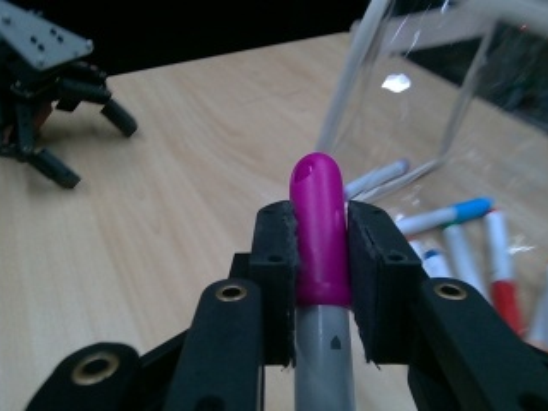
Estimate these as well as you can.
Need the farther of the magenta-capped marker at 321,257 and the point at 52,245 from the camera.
The point at 52,245.

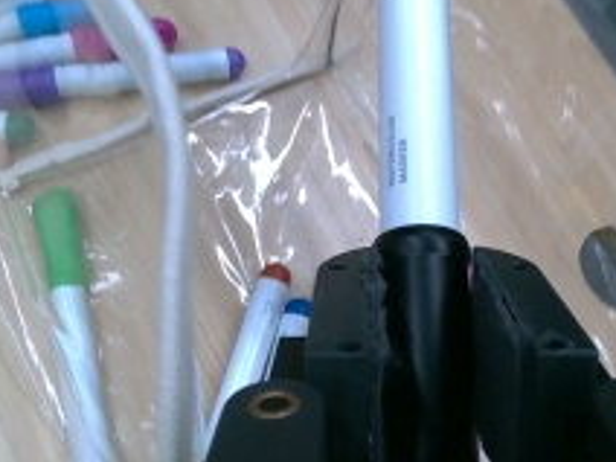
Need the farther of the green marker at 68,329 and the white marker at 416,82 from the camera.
The green marker.

